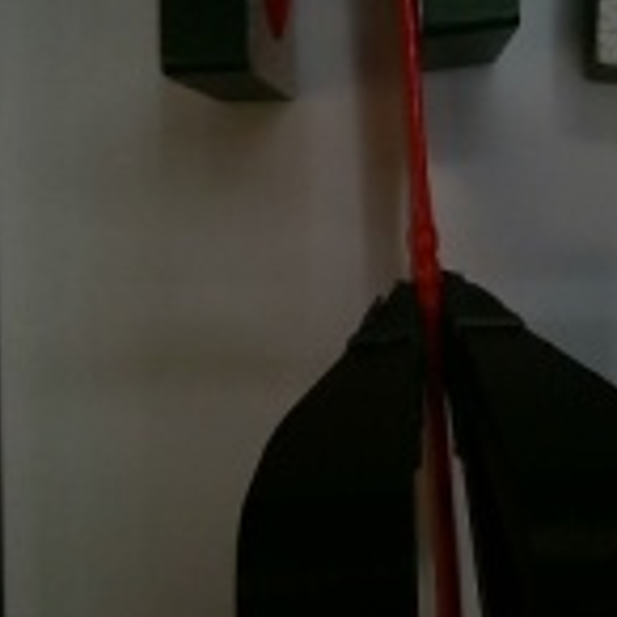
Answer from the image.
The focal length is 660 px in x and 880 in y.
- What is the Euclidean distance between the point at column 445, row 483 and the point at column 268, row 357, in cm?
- 6cm
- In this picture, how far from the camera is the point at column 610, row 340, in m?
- 0.14m
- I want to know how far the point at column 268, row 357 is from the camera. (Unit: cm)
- 16cm
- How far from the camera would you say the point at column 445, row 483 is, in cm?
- 11cm
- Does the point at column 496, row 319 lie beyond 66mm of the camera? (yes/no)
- yes
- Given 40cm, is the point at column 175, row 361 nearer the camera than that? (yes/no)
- yes
